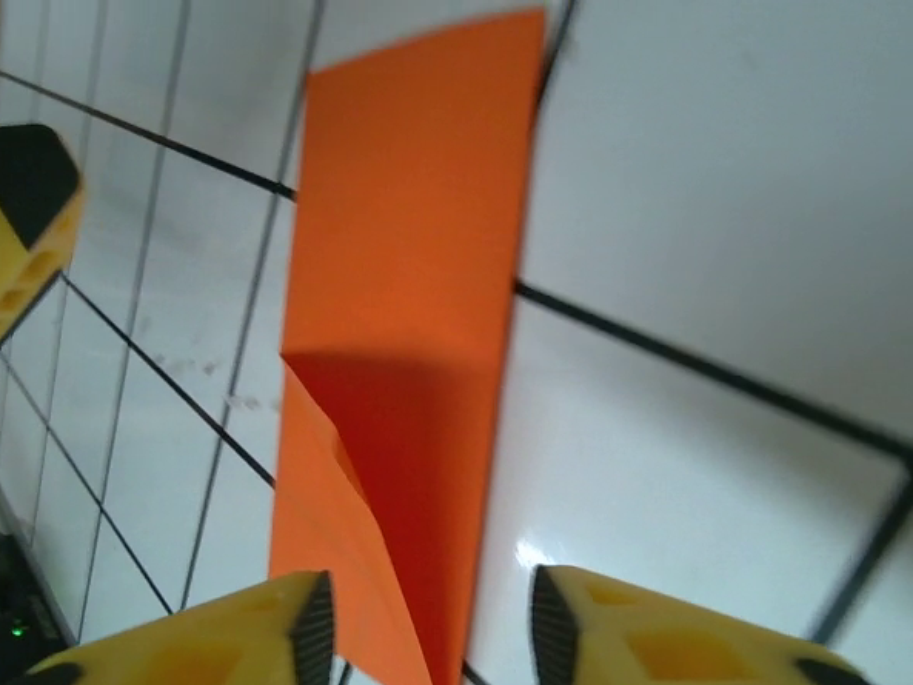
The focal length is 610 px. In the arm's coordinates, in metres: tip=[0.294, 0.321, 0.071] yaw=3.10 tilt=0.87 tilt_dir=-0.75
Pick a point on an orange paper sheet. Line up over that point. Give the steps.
Orange paper sheet: at (414, 165)
Spot straight below the gripper: (608, 535)
Error right in the picture: about -0.052 m
Error up in the picture: about 0.099 m
Picture right, in the arm's axes = (cos(yaw), sin(yaw)) = (cos(3.10), sin(3.10)) = (-0.999, 0.042)
Picture up, in the arm's axes = (-sin(yaw), cos(yaw)) = (-0.042, -0.999)
Move = error right * picture right + error up * picture up = -0.052 * (-0.999, 0.042) + 0.099 * (-0.042, -0.999) = (0.048, -0.101) m
Goal = tip + move = (0.294, 0.321) + (0.048, -0.101) = (0.342, 0.220) m
Length of the move = sqrt(0.048^2 + (-0.101)^2) = 0.112 m
Lined up to begin with (within 0.02 m)? 0.112 >= 0.02, so no
